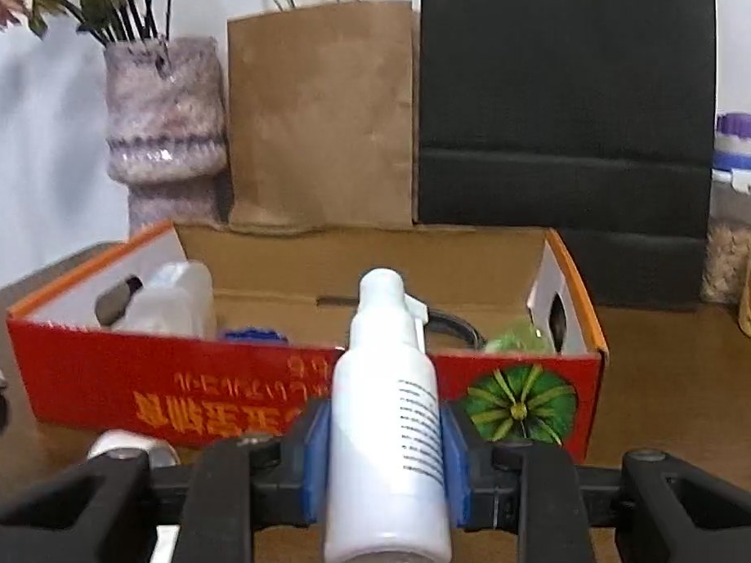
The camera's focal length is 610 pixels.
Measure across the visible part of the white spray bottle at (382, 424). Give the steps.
True size ≈ 2.3 cm
Opposite edges: (331, 424), (439, 424)
Size in the image = 439 − 331 = 108 px
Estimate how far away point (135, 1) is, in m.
0.59
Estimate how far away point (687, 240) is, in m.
0.47
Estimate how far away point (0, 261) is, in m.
0.84
